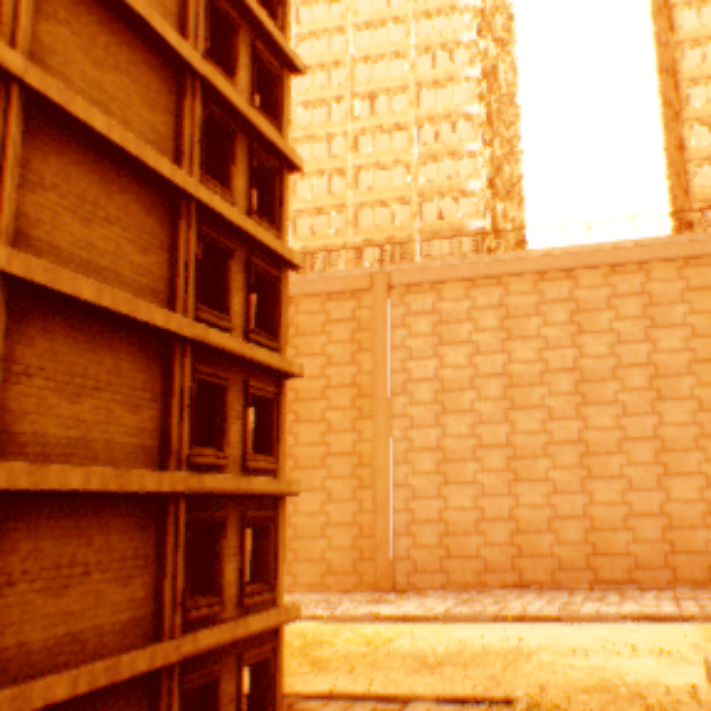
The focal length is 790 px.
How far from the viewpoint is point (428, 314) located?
46422mm

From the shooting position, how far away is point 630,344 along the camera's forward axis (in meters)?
42.0

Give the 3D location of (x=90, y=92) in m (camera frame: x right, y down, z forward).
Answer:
(-4.67, -4.76, 14.91)

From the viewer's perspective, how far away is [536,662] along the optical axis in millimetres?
25555

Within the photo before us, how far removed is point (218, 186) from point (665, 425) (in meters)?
30.4

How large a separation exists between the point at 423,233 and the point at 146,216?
42573mm

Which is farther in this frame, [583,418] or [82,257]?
[583,418]

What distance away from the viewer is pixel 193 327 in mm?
16849

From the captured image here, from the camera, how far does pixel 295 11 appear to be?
6482 centimetres

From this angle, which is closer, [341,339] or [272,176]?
[272,176]

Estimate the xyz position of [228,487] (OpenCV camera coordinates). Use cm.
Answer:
(-262, 285, 1768)

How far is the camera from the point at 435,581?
4355 centimetres

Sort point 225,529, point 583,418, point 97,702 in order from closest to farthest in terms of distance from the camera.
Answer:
point 97,702 < point 225,529 < point 583,418

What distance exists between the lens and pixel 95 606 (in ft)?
46.3

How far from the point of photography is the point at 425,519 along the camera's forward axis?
44363mm

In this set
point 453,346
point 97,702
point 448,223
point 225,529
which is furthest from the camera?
point 448,223

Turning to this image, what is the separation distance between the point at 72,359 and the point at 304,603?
2896 centimetres

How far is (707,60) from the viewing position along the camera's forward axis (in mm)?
52363

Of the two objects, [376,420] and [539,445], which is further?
[376,420]

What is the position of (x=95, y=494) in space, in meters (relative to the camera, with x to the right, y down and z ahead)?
(-4.34, 2.38, 14.30)

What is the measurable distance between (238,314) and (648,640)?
18430mm

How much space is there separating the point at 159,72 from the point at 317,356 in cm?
3203

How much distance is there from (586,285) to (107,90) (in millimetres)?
33174
